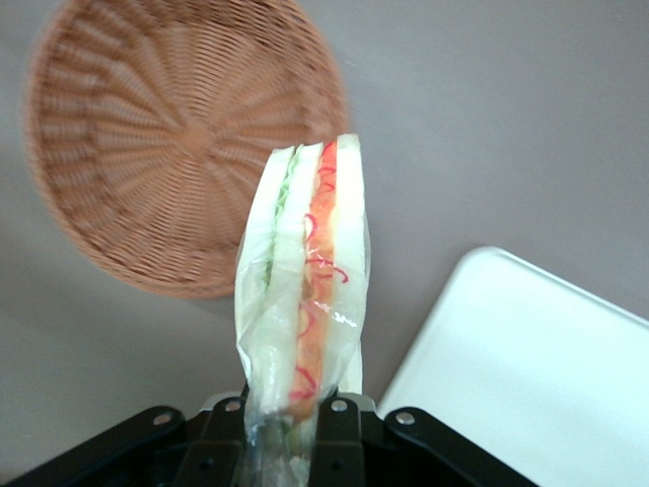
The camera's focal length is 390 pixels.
Q: Is the surface at x=407, y=80 more distant from the camera than 900 mm? Answer yes or no.
A: No
Q: What's the distance from my viewpoint to the surface at x=379, y=255 (mm)? Leave out the unit.
A: 404
Q: Is the gap between the camera and the surface at x=309, y=119 smaller than 700 mm? Answer yes or no.
A: Yes
Q: Range to the surface at x=472, y=412 (mm)? Leave out the unit.
A: 423
Q: Say the depth of the surface at x=409, y=93. Use mm. Leave out the unit.
A: 376
Q: Okay, the surface at x=431, y=451 versus the surface at x=127, y=408: which one's closer to the camera?
A: surface at x=431, y=451
